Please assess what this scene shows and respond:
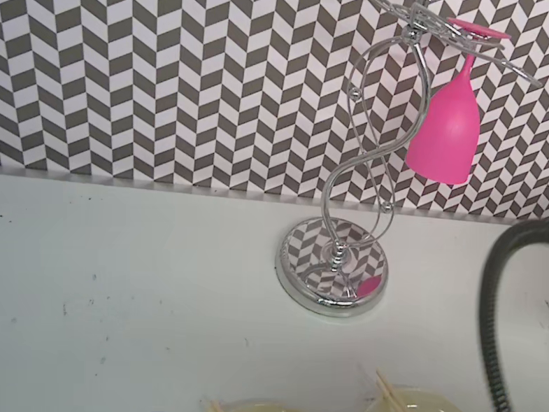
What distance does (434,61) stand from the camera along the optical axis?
569 mm

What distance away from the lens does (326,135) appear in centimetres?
65.4

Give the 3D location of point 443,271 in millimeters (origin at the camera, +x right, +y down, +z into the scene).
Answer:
(249, 89, 653)

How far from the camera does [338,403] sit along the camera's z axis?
0.503 meters

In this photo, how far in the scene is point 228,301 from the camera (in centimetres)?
57.7

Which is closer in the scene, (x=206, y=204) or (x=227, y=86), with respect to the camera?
(x=227, y=86)

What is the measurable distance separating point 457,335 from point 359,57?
1.161 ft

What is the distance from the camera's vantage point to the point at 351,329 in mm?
570

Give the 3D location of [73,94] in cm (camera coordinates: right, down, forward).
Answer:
(-23.3, -12.8, 62.4)

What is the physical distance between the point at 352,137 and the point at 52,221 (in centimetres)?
38.4

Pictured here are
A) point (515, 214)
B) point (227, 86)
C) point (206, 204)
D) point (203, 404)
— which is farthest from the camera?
point (515, 214)

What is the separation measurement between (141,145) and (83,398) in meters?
0.300

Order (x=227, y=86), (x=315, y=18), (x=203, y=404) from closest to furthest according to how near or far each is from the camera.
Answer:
(x=203, y=404) < (x=315, y=18) < (x=227, y=86)

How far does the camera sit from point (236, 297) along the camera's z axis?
581 mm

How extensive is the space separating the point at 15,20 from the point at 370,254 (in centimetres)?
48.3

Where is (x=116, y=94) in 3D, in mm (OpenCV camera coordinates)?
(-184, -130, 622)

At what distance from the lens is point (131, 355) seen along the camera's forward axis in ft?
1.700

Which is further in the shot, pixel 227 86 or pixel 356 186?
pixel 356 186

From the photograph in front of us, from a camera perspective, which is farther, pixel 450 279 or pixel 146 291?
pixel 450 279

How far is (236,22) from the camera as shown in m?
0.556

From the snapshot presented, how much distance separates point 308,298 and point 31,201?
35.1 cm

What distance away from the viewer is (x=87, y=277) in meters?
0.577

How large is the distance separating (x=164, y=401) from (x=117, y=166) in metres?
0.319
